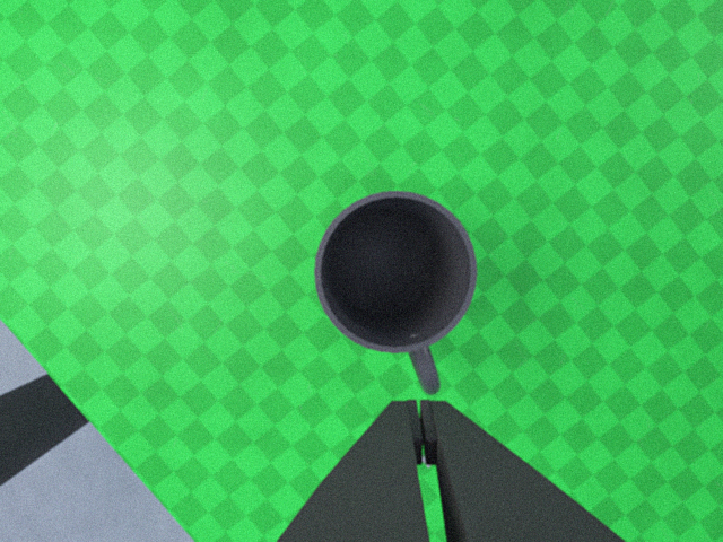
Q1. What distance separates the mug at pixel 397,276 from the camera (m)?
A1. Approx. 0.357 m

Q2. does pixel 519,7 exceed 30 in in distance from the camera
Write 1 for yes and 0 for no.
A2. 0

